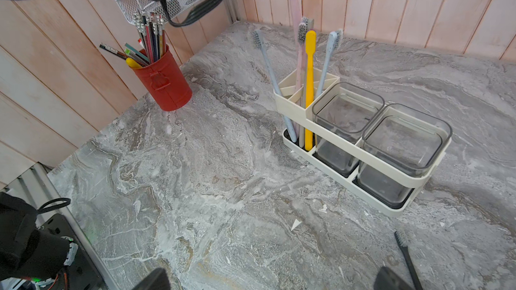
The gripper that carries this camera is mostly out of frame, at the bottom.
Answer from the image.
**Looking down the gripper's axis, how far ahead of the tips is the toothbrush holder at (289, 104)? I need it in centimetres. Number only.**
26.1

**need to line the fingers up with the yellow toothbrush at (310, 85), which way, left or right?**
right

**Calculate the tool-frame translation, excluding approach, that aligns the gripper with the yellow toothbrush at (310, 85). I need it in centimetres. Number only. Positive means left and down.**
[-5.0, -3.9]

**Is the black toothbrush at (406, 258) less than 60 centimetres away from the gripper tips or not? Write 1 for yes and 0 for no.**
1

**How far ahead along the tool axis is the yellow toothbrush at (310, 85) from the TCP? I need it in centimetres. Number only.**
25.6

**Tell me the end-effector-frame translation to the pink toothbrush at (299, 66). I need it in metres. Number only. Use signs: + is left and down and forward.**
[-0.035, -0.061, 0.266]

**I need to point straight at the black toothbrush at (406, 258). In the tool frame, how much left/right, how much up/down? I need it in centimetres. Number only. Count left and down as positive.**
[-17.1, 14.2]

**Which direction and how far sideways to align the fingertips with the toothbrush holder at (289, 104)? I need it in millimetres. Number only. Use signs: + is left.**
-22

